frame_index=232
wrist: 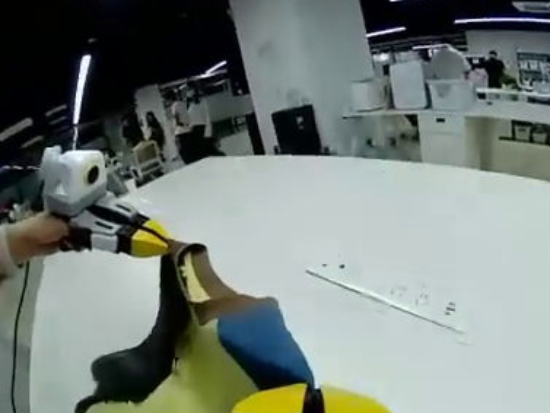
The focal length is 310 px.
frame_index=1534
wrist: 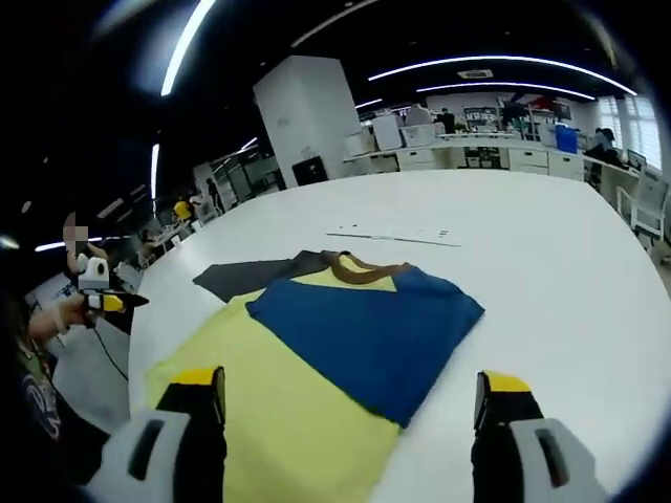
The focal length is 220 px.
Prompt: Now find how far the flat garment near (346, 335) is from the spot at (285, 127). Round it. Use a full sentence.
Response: The distance of the spot at (285, 127) from the flat garment near (346, 335) is about 317 centimeters.

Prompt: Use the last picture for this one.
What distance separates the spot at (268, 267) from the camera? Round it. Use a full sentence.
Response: The estimated depth of the spot at (268, 267) from the camera is 43 centimeters.

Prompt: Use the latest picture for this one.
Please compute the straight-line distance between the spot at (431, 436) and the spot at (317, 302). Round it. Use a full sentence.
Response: The straight-line distance between the spot at (431, 436) and the spot at (317, 302) is 21 centimeters.

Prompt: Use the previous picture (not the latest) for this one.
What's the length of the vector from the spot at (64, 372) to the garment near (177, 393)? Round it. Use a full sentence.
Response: Going straight from the spot at (64, 372) to the garment near (177, 393) covers 27 centimeters.

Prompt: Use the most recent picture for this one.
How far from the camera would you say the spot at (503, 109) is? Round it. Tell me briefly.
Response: The spot at (503, 109) is at a depth of 324 centimeters.

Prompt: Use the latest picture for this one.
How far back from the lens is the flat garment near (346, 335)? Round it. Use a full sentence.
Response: The camera sees the flat garment near (346, 335) at a depth of 22 centimeters.

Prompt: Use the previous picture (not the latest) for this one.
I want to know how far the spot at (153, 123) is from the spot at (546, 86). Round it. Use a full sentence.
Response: The vector from the spot at (153, 123) to the spot at (546, 86) has a length of 687 centimeters.

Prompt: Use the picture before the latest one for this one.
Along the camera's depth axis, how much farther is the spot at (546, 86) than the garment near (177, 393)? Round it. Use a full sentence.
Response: The additional distance from the camera to the spot at (546, 86), beyond the garment near (177, 393), is 300 centimeters.

